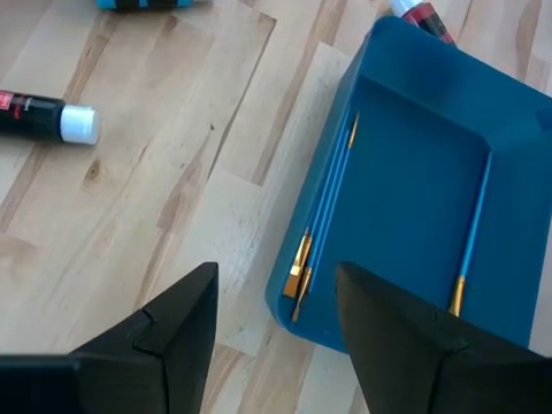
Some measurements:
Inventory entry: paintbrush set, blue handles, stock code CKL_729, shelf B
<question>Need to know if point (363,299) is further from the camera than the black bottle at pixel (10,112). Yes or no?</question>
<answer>no</answer>
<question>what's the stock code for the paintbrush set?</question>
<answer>The stock code for the paintbrush set is CKL_729.</answer>
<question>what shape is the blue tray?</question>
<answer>It's rectangular with rounded corners.</answer>
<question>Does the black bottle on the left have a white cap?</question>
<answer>Yes, the black bottle on the left has a white cap.</answer>
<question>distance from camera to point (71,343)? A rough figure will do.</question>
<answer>252 millimetres</answer>
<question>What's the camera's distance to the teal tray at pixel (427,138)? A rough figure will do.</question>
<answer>368 millimetres</answer>
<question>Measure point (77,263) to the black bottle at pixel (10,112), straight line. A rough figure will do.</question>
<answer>115 millimetres</answer>
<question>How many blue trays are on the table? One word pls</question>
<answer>One</answer>
